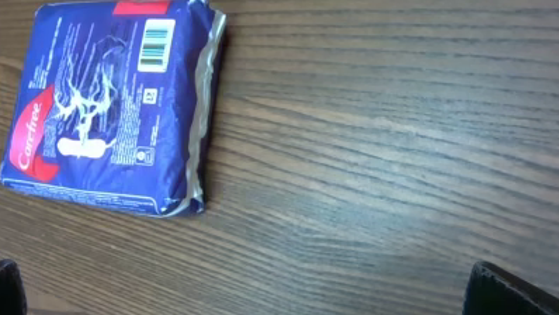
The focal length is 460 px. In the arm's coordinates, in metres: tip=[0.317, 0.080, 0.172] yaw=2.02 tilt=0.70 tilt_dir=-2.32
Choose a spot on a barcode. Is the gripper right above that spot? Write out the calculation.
Barcode: at (159, 27)
Where the gripper would land: (335, 243)
Offset right in the picture ≈ -0.092 m
Offset up in the picture ≈ 0.123 m
Picture right, in the arm's axes = (cos(yaw), sin(yaw)) = (cos(2.02), sin(2.02)) = (-0.434, 0.901)
Picture up, in the arm's axes = (-sin(yaw), cos(yaw)) = (-0.901, -0.434)
Move = offset right × picture right + offset up × picture up = -0.092 × (-0.434, 0.901) + 0.123 × (-0.901, -0.434) = (-0.071, -0.136) m
Target = tip + move = (0.317, 0.080) + (-0.071, -0.136) = (0.246, -0.056) m
Distance to move = √((-0.071)² + (-0.136)²) = 0.153 m
Lined up (within 0.02 m)? 0.153 ≥ 0.02, so no
